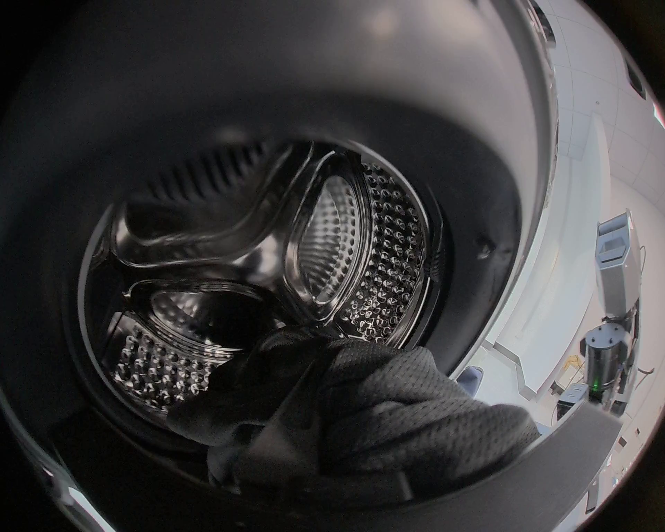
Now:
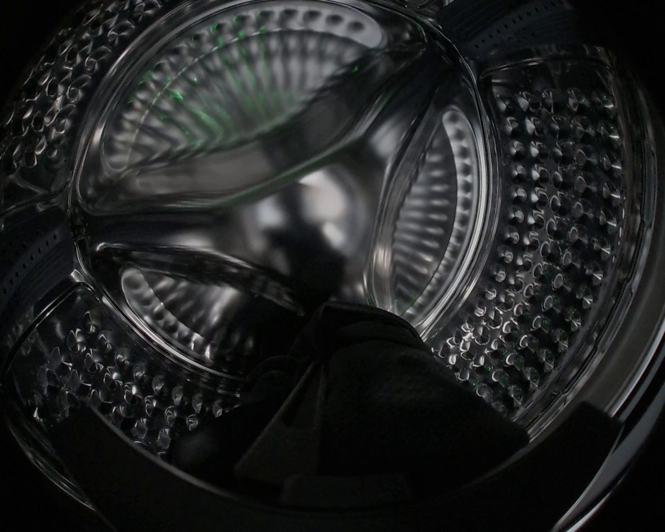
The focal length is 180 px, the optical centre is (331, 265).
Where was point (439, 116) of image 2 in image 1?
[320, 192]
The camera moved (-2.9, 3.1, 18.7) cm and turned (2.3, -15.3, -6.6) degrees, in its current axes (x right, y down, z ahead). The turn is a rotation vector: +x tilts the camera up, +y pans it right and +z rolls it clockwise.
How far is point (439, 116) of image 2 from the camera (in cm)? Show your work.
In image 1: (320, 192)
Lens distortion: too large to triangulate
Depth: about 13.2 cm
